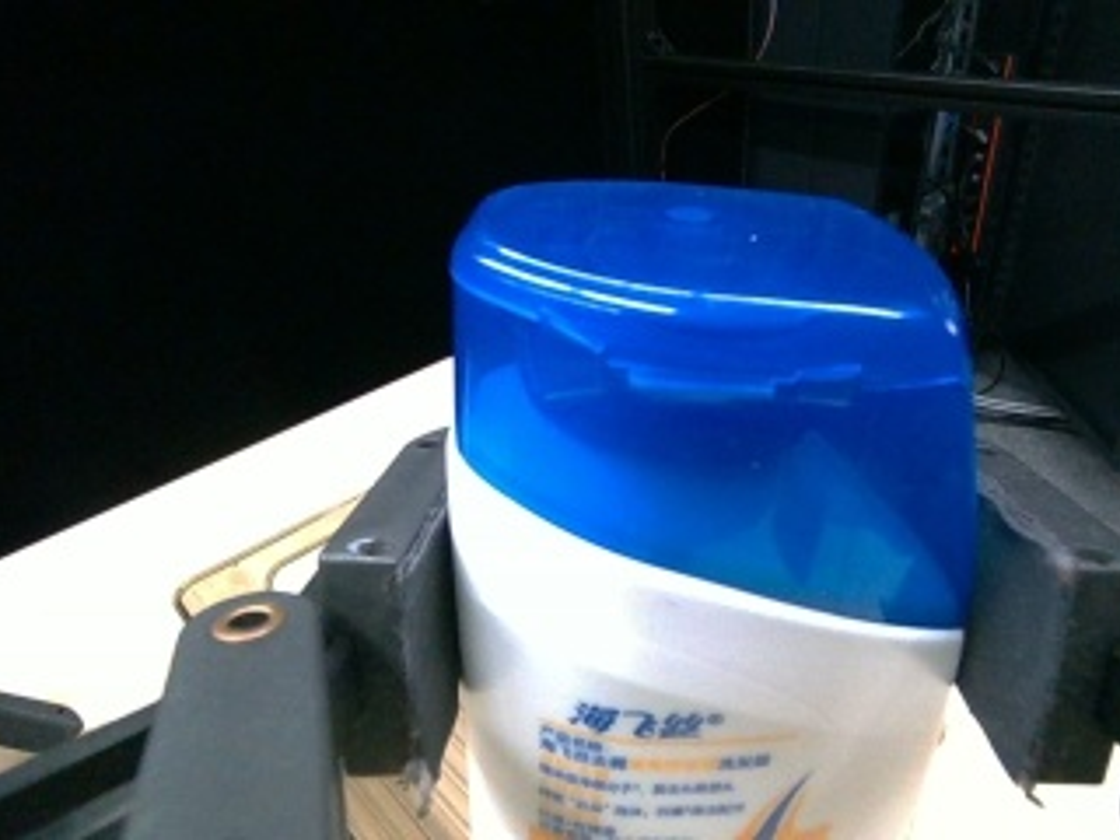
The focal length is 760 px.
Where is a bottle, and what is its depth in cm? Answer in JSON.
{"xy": [712, 498], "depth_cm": 6.4}
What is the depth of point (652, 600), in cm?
6.6
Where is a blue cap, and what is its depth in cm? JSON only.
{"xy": [712, 348], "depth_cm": 6.0}
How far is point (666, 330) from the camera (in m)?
0.060
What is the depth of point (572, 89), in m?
1.122
